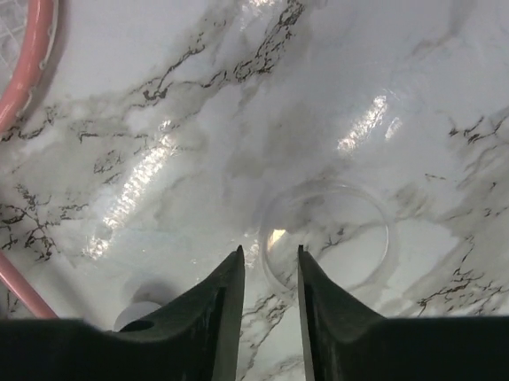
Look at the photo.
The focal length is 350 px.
- What's the distance from my viewpoint to the pale pink frames near (20, 84)? (Unit: mm)
- ~123 mm
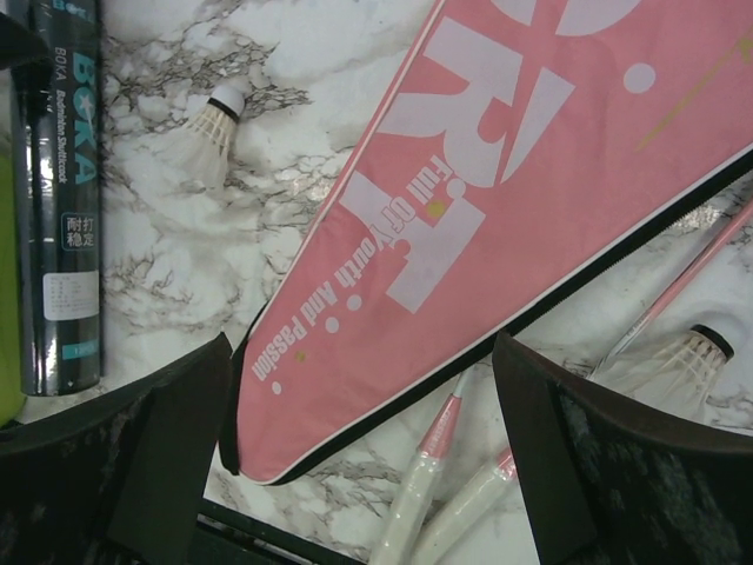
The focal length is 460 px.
- What's the distance from my viewpoint to the handles? (Unit: mm)
- ~326 mm
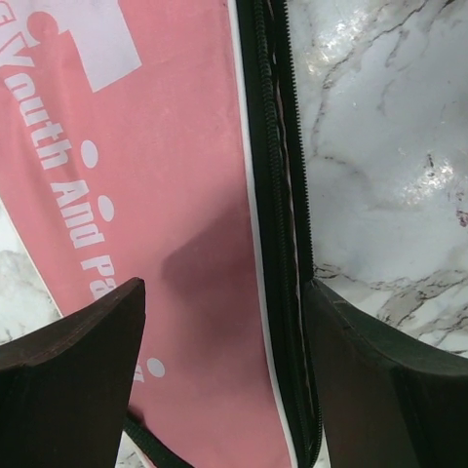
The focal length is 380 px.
- What's the distance from my viewpoint to the pink bag near (172, 195)? (Unit: mm)
- ~157 mm
